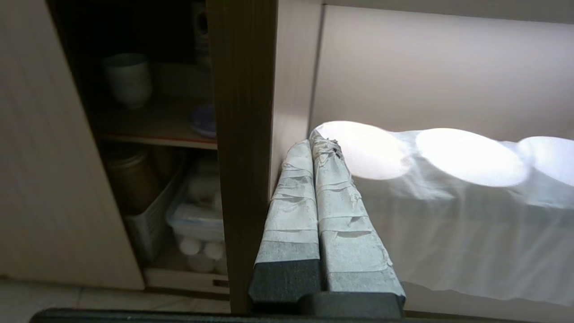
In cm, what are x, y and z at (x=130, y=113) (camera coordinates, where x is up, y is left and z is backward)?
(13.1, 42.8, -76.5)

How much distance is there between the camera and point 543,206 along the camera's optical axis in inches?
23.96

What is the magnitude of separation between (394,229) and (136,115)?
2.324 ft

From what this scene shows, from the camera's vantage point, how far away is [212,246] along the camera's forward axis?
795mm

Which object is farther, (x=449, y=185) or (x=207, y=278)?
(x=207, y=278)

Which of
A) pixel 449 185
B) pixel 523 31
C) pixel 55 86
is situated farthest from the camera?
pixel 523 31

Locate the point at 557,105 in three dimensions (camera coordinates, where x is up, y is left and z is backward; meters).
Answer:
(0.164, -0.762, -0.813)

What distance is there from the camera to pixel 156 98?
857 mm

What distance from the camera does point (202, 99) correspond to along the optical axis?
2.845 ft

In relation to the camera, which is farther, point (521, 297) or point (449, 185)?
point (521, 297)

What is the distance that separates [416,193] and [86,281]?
3.044 feet

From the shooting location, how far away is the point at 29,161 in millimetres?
583

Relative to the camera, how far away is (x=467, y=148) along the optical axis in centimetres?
71.7

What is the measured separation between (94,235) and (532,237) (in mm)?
1031

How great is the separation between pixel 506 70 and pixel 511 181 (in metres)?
0.335

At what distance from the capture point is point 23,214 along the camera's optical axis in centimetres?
67.5

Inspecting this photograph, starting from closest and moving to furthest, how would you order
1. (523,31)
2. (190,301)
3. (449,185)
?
(449,185), (523,31), (190,301)

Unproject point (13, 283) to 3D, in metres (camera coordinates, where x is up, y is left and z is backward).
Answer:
(-0.368, 0.840, -0.863)

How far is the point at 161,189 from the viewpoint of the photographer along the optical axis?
867 mm

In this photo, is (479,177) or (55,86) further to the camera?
(479,177)

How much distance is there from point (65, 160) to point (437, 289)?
0.922m

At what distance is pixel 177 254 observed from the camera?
88.4 cm

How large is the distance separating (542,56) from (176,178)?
42.96 inches
